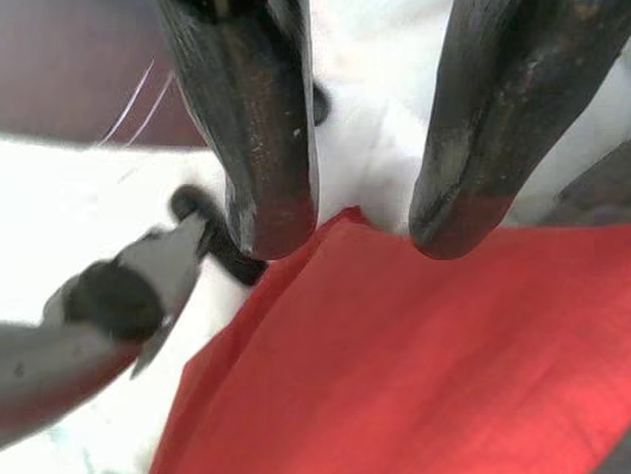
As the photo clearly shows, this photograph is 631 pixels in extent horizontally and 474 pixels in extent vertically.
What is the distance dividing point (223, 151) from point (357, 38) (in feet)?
2.087

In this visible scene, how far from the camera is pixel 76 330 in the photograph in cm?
33.0

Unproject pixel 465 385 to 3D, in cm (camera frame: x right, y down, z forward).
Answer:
(6.9, 6.8, 21.1)

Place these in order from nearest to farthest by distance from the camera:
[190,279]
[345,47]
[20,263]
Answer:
[190,279] → [345,47] → [20,263]

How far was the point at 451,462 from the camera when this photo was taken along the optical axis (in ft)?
0.616

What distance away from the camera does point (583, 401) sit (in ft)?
0.621

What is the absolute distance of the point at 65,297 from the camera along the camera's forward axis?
361 millimetres

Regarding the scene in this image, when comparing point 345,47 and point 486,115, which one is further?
point 345,47

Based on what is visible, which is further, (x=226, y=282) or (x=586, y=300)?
(x=226, y=282)

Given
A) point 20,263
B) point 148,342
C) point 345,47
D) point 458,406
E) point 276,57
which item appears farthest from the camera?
point 20,263

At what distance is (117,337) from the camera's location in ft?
1.148

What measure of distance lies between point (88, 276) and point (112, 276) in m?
0.017

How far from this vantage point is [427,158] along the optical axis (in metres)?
0.094

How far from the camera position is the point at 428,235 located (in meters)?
0.093

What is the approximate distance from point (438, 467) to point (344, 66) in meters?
0.568

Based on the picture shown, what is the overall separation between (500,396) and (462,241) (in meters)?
0.140

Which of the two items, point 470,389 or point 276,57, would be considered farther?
point 470,389

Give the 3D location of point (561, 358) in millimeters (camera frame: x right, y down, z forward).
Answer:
(108, 54, 201)

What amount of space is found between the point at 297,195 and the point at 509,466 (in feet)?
0.551

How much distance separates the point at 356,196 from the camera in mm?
679

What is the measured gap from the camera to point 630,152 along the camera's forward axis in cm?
57.3

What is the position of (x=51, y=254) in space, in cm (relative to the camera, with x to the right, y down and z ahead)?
(-43.7, 3.0, 78.9)

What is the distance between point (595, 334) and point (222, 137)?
203 millimetres
